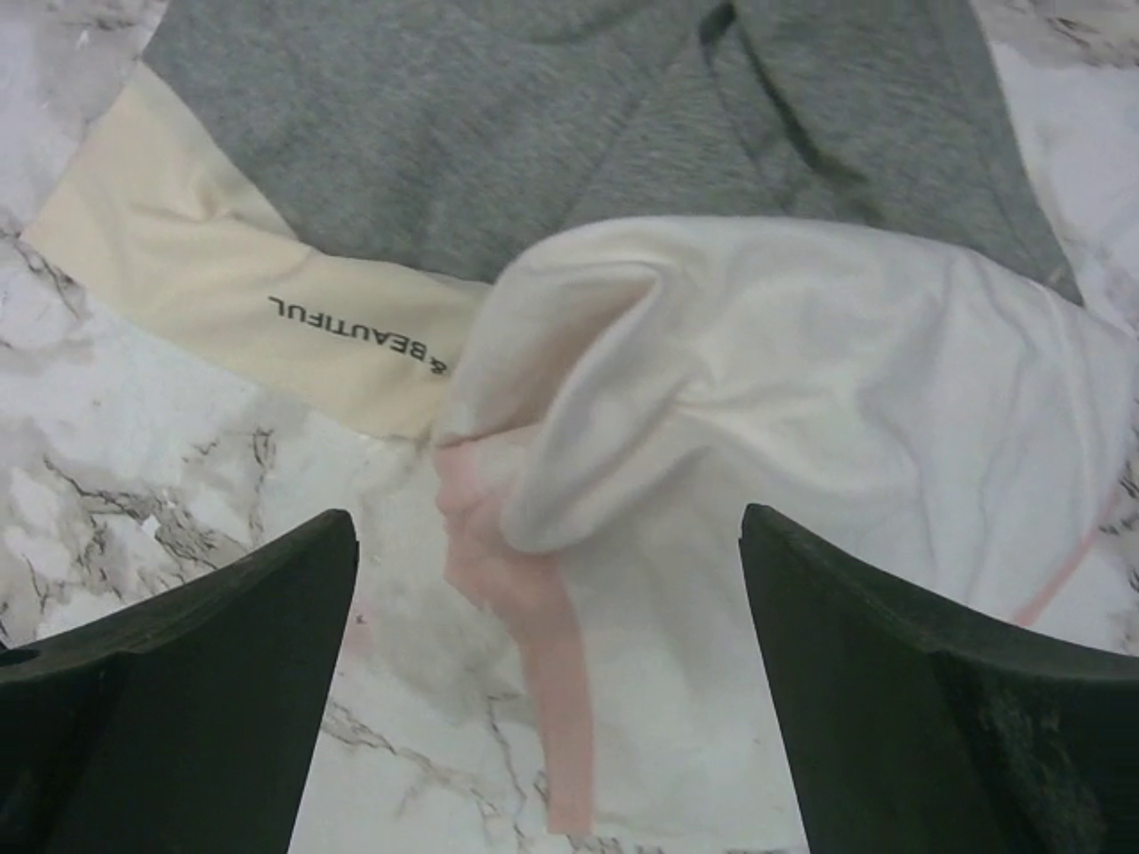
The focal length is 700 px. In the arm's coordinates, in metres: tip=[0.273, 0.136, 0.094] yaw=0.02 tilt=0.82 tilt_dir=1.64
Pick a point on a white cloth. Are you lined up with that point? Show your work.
White cloth: pixel (662, 374)
Spot straight below the gripper: (554, 507)
Gap right in the image ≈ 0.027 m
Gap up in the image ≈ 0.031 m
Image right, in the arm's axes = (cos(yaw), sin(yaw)) = (cos(0.02), sin(0.02)) = (1.000, 0.020)
Image up, in the arm's axes = (-sin(yaw), cos(yaw)) = (-0.020, 1.000)
Move = gap right × image right + gap up × image up = 0.027 × (1.000, 0.020) + 0.031 × (-0.020, 1.000) = (0.026, 0.032) m
Target = tip + move = (0.273, 0.136) + (0.026, 0.032) = (0.299, 0.168) m
Length of the move = √(0.026² + 0.032²) = 0.041 m
Lined up (within 0.02 m)? 0.041 ≥ 0.02, so no
